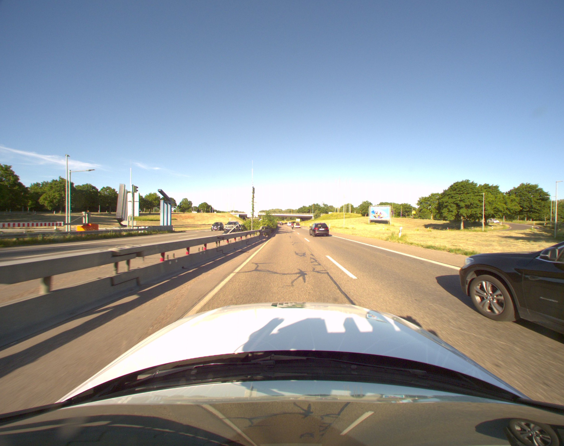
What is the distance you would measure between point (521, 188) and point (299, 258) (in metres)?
111

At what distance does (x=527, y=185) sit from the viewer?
77727 mm

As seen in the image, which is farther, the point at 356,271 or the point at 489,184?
the point at 489,184

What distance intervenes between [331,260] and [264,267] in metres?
2.84

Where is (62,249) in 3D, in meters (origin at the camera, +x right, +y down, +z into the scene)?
(-11.36, 1.39, 10.75)

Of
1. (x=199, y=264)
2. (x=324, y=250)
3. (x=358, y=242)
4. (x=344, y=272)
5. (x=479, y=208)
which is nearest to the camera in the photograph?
(x=344, y=272)

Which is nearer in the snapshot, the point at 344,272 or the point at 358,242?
the point at 344,272

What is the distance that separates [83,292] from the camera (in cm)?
362

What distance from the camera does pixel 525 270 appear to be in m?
2.76

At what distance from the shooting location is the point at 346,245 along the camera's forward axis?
527 inches

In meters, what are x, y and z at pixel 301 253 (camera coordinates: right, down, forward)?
(0.80, 1.55, 10.60)

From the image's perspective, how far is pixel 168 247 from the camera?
5837mm

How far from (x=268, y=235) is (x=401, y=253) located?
16.8m

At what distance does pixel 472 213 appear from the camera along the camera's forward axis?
2429 inches

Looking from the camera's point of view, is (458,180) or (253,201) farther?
(458,180)

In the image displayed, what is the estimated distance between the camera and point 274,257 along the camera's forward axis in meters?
9.45

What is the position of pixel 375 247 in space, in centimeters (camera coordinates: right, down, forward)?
(520, 147, 1226)

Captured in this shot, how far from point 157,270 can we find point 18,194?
3771 inches

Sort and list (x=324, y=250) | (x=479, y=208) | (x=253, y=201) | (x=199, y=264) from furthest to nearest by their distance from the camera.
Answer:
(x=479, y=208) → (x=253, y=201) → (x=324, y=250) → (x=199, y=264)

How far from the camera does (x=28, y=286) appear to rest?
4354 millimetres

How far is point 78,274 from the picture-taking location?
5.32 metres

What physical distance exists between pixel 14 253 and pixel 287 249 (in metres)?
12.4

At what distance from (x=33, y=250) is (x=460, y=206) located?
77.5 metres
